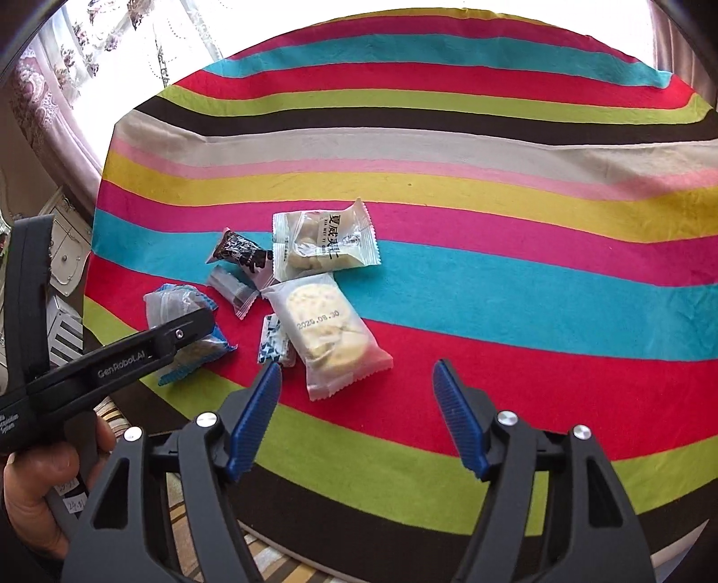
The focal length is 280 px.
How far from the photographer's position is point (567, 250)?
6.51 inches

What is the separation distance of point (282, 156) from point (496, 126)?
26.2 centimetres

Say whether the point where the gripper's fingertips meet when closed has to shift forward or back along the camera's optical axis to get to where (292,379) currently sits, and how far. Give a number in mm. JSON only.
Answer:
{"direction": "forward", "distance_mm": 37}

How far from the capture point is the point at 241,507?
124 millimetres

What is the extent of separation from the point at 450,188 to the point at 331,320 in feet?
0.527

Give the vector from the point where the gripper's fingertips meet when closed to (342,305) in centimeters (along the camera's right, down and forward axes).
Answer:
(-1.1, -3.1, 3.4)

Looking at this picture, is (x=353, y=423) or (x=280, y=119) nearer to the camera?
(x=353, y=423)

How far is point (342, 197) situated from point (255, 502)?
255 millimetres

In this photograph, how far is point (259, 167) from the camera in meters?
0.305

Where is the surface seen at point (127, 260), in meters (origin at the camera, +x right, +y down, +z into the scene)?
(-0.341, -0.051, 0.300)

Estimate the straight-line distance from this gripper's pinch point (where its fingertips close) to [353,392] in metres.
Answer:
0.032

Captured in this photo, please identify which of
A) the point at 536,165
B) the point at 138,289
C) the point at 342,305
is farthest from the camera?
the point at 138,289

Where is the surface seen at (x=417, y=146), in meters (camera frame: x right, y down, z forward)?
(0.063, -0.159, 0.261)

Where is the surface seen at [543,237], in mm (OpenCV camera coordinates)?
(143, -44, 176)

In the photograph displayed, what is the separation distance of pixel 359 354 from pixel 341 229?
0.332ft

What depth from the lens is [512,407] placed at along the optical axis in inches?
5.00

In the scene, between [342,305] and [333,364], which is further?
[342,305]

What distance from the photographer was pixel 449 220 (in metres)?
0.204

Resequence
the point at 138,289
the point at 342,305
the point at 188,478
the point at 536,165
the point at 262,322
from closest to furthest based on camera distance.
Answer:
the point at 188,478, the point at 342,305, the point at 262,322, the point at 536,165, the point at 138,289

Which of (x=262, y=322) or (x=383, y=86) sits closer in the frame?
(x=262, y=322)

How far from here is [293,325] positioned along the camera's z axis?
0.149 m

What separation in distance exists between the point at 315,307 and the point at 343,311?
0.055 ft

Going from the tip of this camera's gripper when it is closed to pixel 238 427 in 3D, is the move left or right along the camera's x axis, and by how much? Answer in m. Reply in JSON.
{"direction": "left", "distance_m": 0.038}

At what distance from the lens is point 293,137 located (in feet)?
1.025

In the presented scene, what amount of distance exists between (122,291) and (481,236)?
425 millimetres

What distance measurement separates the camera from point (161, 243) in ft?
0.981

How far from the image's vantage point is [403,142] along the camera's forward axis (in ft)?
0.879
